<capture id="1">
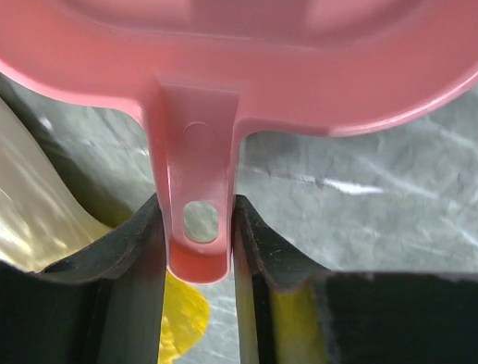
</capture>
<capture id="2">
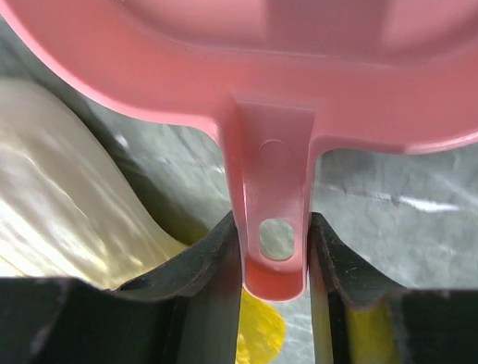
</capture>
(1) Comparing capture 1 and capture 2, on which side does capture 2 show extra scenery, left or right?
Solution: Left.
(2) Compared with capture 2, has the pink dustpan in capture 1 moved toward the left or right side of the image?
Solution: Left.
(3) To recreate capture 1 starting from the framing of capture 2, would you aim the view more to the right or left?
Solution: Right.
